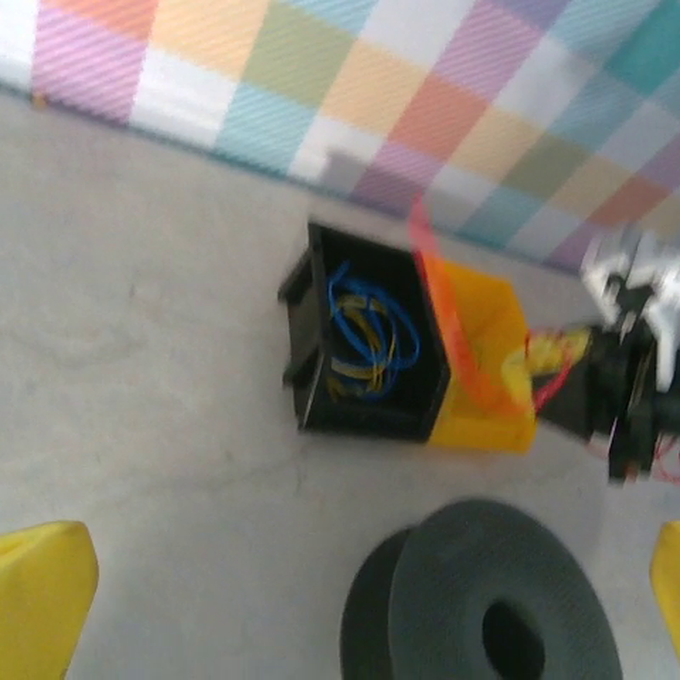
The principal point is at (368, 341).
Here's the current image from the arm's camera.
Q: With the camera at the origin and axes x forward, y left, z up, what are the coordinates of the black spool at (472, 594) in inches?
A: (14.8, -2.8, -6.7)
